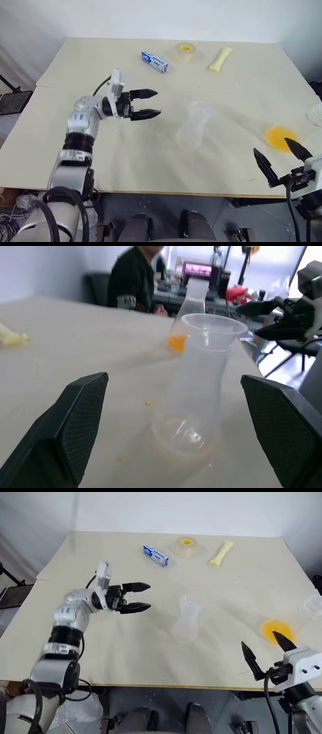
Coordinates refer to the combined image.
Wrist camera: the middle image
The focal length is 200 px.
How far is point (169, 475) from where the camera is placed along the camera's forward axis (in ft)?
0.601

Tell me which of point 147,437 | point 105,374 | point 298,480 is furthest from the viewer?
point 147,437

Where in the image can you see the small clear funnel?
[213,327]

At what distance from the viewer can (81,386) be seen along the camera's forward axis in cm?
7.3

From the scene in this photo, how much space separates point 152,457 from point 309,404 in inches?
6.39

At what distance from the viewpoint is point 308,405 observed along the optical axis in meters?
0.066

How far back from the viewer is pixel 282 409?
0.229ft

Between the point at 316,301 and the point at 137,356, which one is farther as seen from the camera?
the point at 137,356

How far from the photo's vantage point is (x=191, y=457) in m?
0.204

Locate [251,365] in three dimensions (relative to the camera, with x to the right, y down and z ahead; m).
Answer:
(0.199, -0.004, 0.432)

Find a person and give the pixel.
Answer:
(134, 277)

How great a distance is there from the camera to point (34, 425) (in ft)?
0.197

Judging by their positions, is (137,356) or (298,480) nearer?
(298,480)

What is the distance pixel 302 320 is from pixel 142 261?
2.748 feet

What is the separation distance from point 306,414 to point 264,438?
21 millimetres

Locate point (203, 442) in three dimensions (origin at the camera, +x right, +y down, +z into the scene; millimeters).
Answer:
(48, 84, 222)

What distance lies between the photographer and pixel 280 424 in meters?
0.070

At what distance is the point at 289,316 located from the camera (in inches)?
11.90

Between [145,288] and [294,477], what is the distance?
1.009 meters
